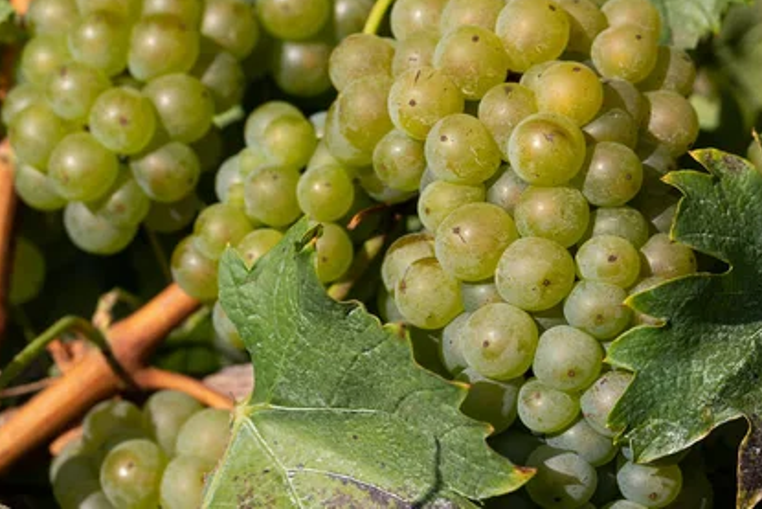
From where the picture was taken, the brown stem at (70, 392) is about 36 centimetres away.
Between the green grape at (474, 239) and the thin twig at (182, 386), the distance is 7 centimetres.
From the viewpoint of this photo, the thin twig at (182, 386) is 36 centimetres away.
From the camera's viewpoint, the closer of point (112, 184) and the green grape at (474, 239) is the green grape at (474, 239).
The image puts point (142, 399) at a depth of 37 centimetres.
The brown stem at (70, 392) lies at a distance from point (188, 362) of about 3 centimetres.
